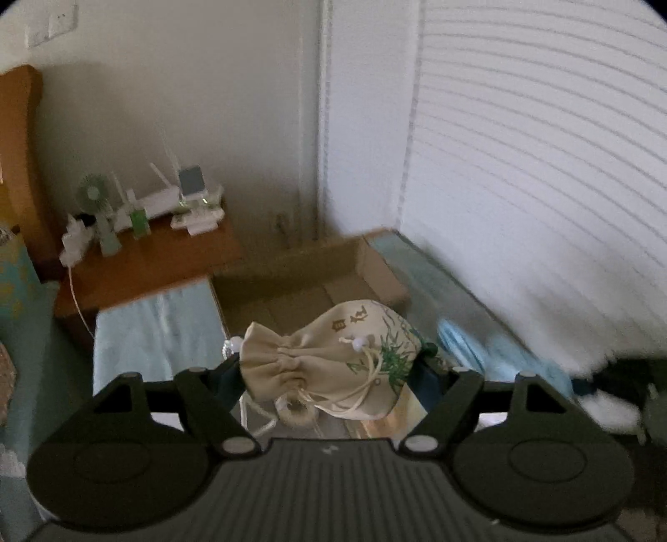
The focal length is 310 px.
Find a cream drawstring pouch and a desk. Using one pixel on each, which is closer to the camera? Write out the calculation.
Cream drawstring pouch: at (334, 359), depth ≈ 12.6 cm
Desk: at (156, 258), depth ≈ 61.2 cm
Depths: 12.6 < 61.2
Closer to the camera: cream drawstring pouch
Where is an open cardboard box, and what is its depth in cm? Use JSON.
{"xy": [366, 267], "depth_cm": 45.5}
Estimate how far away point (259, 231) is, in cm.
106.9
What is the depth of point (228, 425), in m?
0.068
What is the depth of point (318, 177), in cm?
100.1
